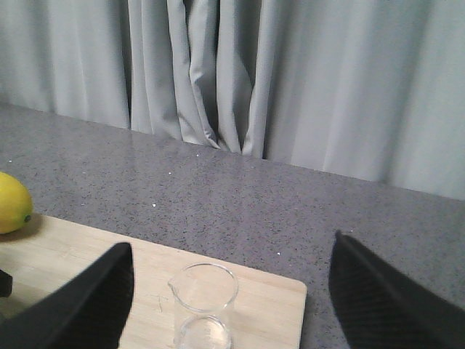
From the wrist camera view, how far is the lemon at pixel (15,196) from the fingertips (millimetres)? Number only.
339
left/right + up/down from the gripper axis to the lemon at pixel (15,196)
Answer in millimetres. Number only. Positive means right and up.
[-223, -88]
